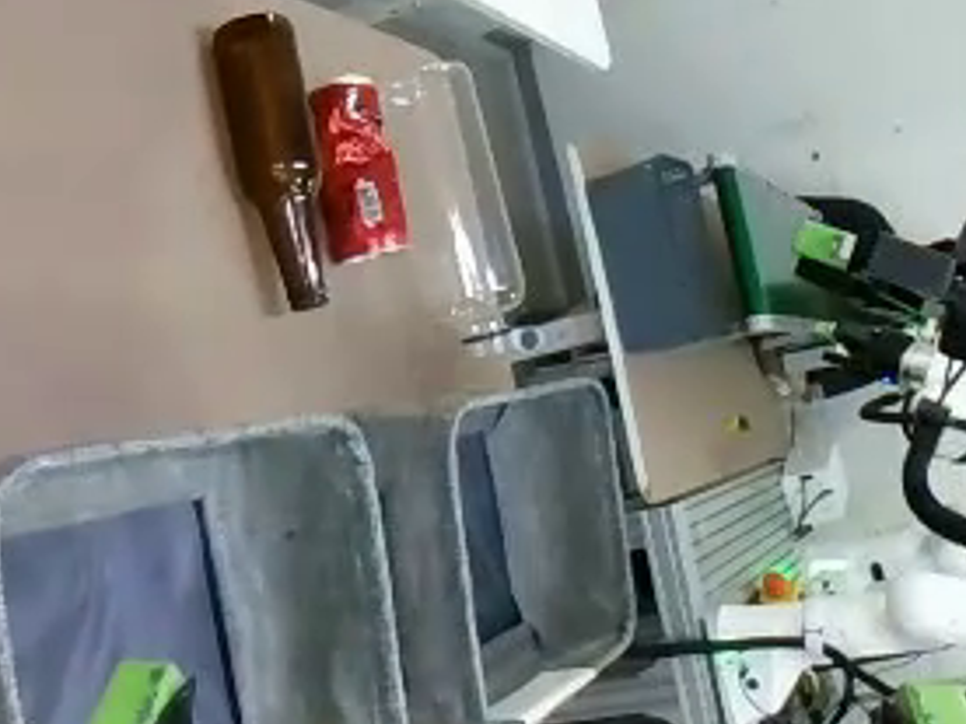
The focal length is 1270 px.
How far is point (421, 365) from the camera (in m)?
1.004
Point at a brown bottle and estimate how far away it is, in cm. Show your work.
Position in the image: (257, 54)
Endpoints: (247, 15), (306, 310)
Span in pixels = sqrt((306 - 247)**2 + (310 - 15)**2) = 301 px
Actual span ~ 19.9 cm
Depth = focal length * actual span / span in pixels = 1270 * 19.9 / 301 = 84.0 cm
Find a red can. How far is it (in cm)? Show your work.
Position in the image: (365, 215)
Endpoints: (339, 82), (372, 257)
Span in pixels = sqrt((372 - 339)**2 + (257 - 82)**2) = 178 px
Actual span ~ 12.9 cm
Depth = focal length * actual span / span in pixels = 1270 * 12.9 / 178 = 92.0 cm
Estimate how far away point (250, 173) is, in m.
0.805
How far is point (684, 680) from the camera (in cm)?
192.6
